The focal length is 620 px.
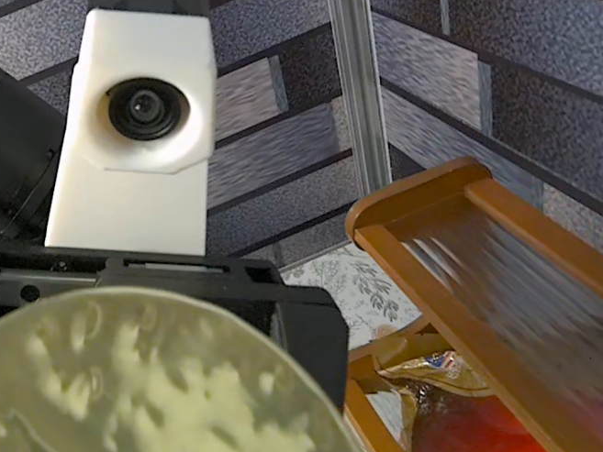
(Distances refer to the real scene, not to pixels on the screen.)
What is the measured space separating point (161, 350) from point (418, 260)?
37.5 cm

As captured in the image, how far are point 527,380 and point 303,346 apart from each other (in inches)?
9.36

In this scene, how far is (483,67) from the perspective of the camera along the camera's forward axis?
2.188 ft

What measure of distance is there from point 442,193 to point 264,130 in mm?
403

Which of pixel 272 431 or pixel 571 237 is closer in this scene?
pixel 272 431

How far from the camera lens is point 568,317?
1.349 feet

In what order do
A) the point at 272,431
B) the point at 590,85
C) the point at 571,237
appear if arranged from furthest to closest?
the point at 590,85, the point at 571,237, the point at 272,431

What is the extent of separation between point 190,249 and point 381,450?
365 millimetres

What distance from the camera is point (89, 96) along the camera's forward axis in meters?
0.147

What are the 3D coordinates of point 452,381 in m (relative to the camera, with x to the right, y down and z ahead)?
(0.097, 0.101, 0.507)

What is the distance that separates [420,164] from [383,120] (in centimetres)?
7.6

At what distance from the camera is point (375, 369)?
53.6 centimetres

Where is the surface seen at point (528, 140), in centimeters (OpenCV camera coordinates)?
(19.7, -7.8, 66.0)

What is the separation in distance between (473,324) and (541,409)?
0.194 feet

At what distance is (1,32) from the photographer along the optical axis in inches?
24.81

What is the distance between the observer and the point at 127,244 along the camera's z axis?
176 mm

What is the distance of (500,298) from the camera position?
0.428 m

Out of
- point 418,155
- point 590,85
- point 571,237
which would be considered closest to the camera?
point 571,237

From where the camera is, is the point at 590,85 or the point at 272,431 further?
the point at 590,85

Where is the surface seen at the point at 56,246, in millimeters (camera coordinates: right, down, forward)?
(-71, 6, 172)

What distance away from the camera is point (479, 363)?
39.0 centimetres

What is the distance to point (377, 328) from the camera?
806mm
